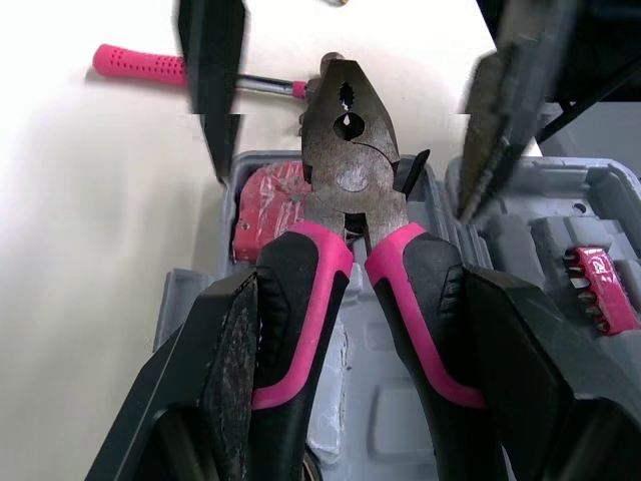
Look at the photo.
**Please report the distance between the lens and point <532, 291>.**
Its depth is about 7.2cm.

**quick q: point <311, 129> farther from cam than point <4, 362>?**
No

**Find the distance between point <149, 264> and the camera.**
Somewhere near 20.3cm.

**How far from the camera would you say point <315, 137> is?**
10.5cm or so.

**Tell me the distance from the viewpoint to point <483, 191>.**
I'd say 11.2cm.

